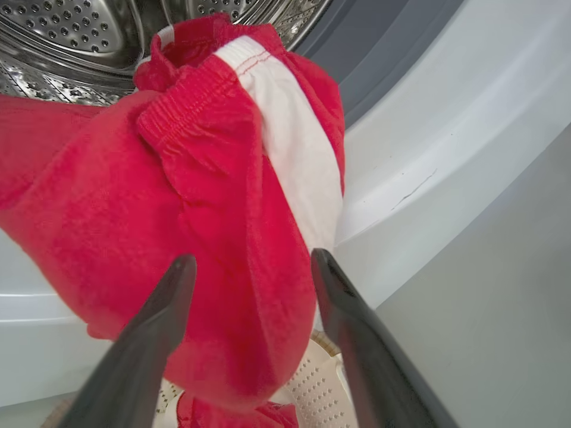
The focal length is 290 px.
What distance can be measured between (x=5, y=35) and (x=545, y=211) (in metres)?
1.160

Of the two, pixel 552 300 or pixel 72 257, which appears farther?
pixel 552 300

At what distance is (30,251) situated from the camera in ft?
0.362

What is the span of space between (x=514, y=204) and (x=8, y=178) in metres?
0.980

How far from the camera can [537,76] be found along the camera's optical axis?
0.545 ft

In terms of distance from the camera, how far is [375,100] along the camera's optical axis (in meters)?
0.158

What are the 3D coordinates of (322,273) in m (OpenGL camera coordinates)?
(0.011, -0.018, -0.088)

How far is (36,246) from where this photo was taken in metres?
0.110

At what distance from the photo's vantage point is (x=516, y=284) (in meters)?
0.611

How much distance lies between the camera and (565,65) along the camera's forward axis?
15.9cm

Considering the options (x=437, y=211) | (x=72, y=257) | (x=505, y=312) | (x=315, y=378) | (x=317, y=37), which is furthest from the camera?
(x=505, y=312)

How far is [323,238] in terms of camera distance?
0.127m

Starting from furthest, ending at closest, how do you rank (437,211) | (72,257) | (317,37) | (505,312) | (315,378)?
(505,312), (315,378), (437,211), (317,37), (72,257)

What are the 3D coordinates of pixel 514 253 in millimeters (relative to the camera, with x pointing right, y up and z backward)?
(504, -87, -673)

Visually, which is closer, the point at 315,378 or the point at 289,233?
the point at 289,233

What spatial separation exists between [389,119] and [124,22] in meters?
0.386

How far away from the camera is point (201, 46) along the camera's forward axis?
0.188 meters

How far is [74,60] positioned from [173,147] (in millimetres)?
382

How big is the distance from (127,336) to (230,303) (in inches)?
2.42

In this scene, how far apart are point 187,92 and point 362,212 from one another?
149 millimetres

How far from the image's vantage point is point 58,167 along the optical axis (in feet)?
0.371

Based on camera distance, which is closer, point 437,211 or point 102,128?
point 102,128

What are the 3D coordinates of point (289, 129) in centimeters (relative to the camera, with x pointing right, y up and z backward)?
(0.1, 3.5, -12.2)
